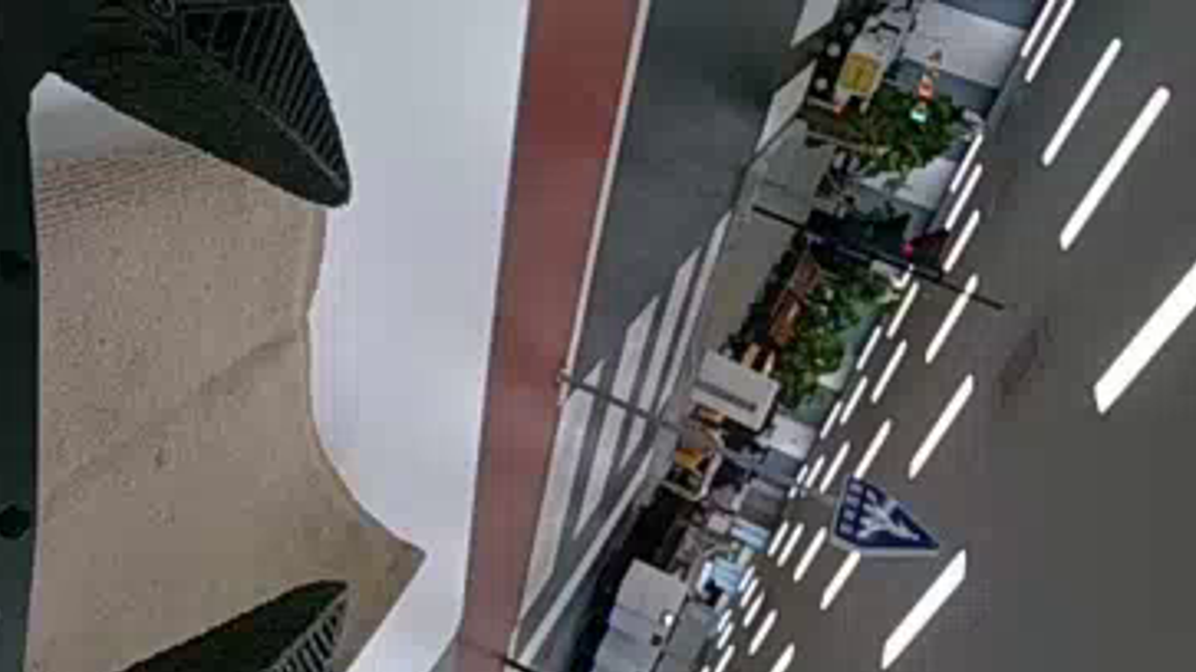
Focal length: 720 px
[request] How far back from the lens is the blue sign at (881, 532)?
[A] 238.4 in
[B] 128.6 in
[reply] [B]
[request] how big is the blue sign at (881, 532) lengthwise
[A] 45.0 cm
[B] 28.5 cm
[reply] [A]
